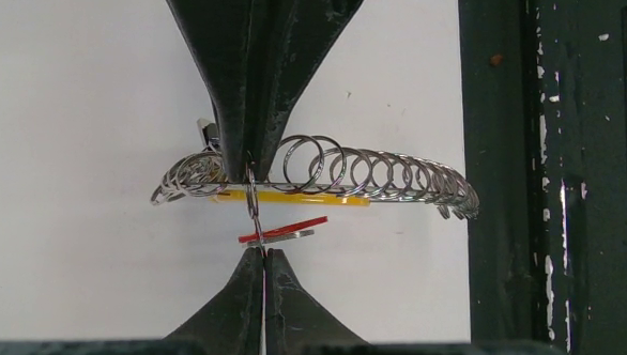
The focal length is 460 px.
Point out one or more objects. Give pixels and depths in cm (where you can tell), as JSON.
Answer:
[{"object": "yellow key", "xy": [290, 200]}, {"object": "red key", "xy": [284, 231]}, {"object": "thin wire keyring", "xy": [253, 204]}, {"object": "dark scuffed metal rail", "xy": [563, 158], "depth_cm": 27.0}]

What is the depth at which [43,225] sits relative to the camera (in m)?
0.387

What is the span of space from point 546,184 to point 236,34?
22.8cm

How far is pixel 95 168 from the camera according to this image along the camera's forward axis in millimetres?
372

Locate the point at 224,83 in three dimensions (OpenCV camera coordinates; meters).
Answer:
(-0.022, -0.023, 0.113)

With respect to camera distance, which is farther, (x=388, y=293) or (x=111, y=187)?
(x=111, y=187)

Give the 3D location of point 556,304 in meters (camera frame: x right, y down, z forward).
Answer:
(0.135, 0.071, 0.267)

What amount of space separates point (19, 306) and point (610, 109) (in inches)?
18.65

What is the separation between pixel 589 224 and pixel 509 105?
0.260ft

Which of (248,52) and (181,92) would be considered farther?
(181,92)

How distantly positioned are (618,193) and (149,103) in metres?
0.316

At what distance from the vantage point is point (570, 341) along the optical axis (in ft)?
0.864

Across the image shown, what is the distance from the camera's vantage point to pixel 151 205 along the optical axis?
35.3 centimetres

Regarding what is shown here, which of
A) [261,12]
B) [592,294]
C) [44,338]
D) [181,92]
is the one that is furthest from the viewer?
[44,338]

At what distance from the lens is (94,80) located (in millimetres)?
375

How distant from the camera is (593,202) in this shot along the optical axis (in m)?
0.264

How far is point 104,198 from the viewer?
36.8 cm

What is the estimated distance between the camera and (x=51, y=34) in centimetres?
39.2
